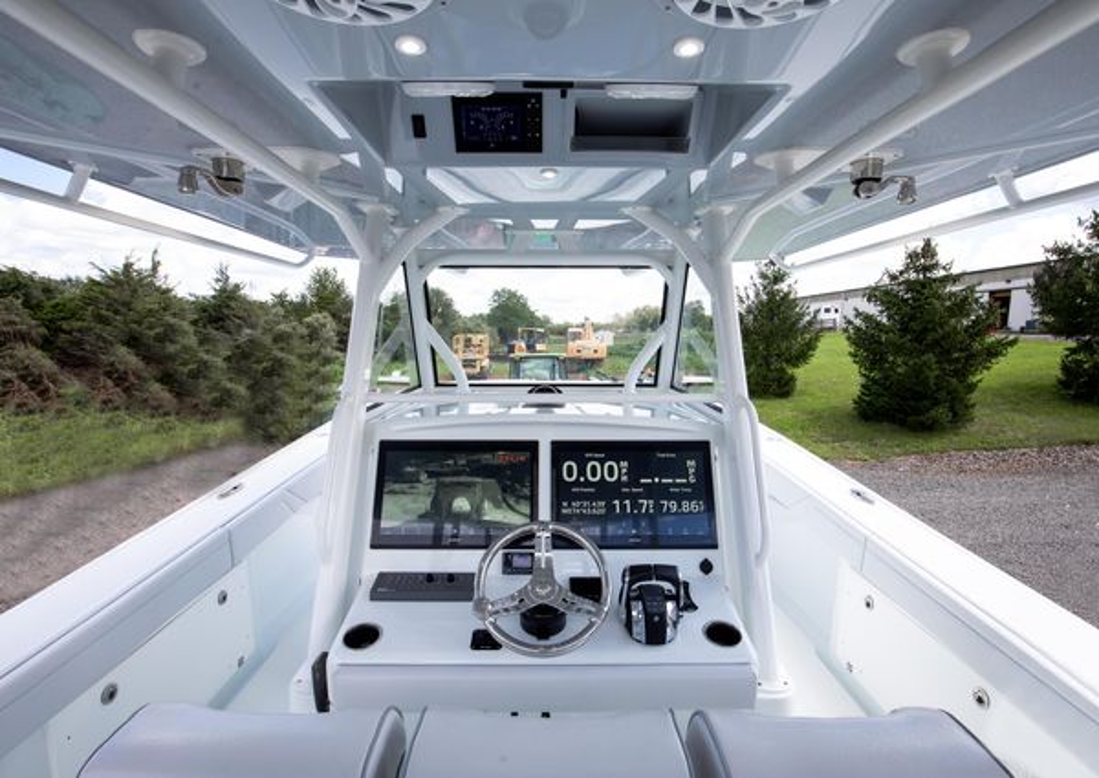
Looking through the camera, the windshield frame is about 2.7 m away.
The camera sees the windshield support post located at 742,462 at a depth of 1.9 m.
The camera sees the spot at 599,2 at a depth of 1.0 m.
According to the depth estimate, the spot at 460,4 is 1.0 m from the camera.
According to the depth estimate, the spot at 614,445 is 2.0 m from the camera.
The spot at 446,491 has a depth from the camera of 2.0 m.
